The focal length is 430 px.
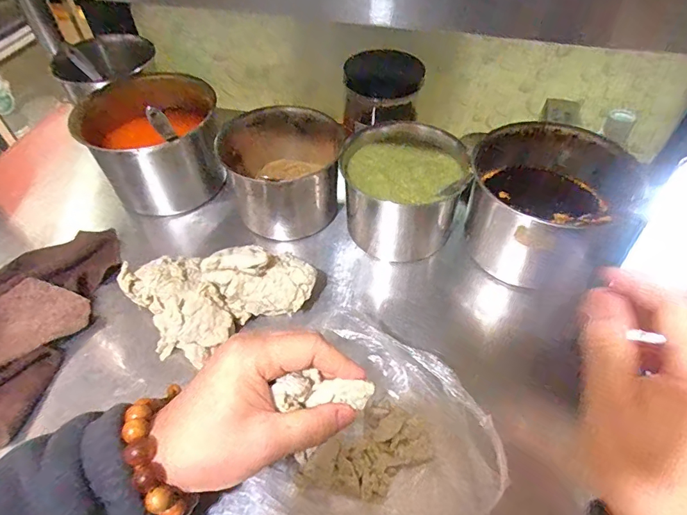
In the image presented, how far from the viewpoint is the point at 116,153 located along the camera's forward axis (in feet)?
1.496

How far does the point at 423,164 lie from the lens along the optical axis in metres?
0.463

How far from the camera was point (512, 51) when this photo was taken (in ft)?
1.854

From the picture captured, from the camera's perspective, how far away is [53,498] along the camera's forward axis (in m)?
0.236

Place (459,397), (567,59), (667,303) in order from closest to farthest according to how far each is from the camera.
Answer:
(667,303) < (459,397) < (567,59)

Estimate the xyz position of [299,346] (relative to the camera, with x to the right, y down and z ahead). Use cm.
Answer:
(-2.8, 5.7, 27.7)

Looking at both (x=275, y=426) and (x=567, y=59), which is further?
(x=567, y=59)

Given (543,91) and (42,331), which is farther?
(543,91)

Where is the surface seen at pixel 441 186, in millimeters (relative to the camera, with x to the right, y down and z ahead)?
(100, -73, 443)

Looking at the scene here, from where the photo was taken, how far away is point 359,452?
1.125ft

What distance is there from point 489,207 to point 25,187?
0.712 metres

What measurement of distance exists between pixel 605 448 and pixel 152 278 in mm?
372

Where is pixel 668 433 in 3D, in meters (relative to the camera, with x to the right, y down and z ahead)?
(0.156, 0.084, 0.208)

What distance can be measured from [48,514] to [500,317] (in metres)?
0.456

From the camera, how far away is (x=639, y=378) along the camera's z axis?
0.731 feet

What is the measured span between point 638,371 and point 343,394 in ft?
0.569

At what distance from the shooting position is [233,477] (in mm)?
257

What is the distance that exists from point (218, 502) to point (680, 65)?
0.698 metres

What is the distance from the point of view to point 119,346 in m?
0.421

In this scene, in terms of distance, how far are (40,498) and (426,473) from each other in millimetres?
253

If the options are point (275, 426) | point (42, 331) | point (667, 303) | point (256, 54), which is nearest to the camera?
point (667, 303)

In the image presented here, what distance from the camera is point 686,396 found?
0.675 ft
